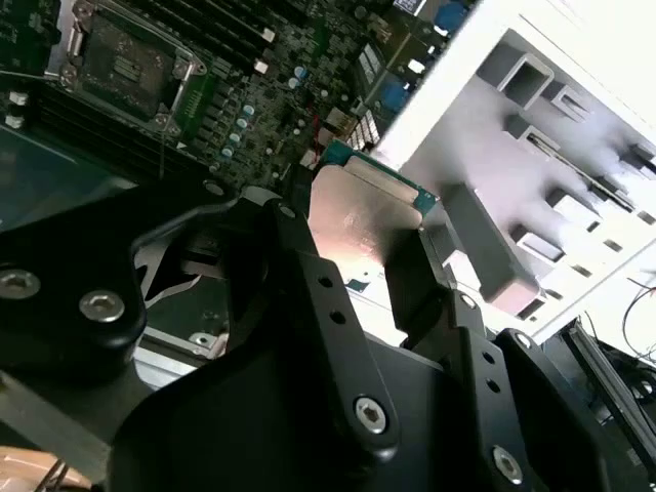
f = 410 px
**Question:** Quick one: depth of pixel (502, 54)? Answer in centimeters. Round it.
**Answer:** 30 cm.

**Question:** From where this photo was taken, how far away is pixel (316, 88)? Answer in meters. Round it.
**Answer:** 0.31 m.

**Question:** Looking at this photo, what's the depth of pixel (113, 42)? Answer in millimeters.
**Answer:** 290 mm.

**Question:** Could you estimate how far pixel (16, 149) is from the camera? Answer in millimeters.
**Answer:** 312 mm.

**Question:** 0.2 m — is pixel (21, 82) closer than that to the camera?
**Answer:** No.

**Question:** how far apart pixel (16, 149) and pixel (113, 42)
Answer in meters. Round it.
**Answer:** 0.11 m.

